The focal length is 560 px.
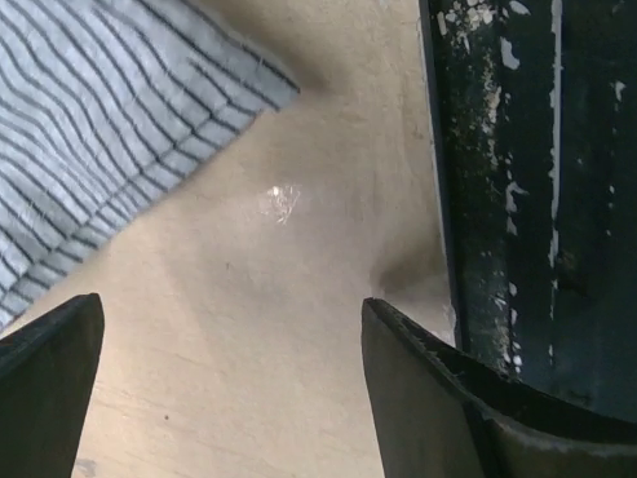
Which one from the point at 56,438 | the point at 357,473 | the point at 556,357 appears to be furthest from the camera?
the point at 357,473

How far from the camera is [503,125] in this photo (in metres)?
0.123

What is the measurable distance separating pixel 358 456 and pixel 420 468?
11.1cm

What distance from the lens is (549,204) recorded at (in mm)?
130

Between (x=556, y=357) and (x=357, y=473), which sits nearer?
(x=556, y=357)

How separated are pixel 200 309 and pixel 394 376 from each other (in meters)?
0.087

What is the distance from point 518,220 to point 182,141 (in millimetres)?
82

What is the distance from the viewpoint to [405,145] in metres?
0.133

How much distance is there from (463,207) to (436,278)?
0.91 inches

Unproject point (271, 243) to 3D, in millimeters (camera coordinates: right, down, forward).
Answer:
(-14, 1, 160)

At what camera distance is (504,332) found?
0.502 ft

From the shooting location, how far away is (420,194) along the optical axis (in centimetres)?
14.0

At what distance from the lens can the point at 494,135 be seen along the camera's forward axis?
12.5 cm

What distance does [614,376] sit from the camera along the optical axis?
0.150 metres

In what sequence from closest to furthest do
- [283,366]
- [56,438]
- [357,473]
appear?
[56,438], [283,366], [357,473]

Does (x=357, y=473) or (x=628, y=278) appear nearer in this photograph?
(x=628, y=278)

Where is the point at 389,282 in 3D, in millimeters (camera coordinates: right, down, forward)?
(19, 12, 157)

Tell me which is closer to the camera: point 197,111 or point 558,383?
point 197,111

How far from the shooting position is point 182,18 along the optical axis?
124 millimetres

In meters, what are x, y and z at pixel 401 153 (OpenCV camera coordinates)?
(0.019, -0.021, 0.135)

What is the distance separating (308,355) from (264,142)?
7.4 cm

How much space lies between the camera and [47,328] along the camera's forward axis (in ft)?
0.357

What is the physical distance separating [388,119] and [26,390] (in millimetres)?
94
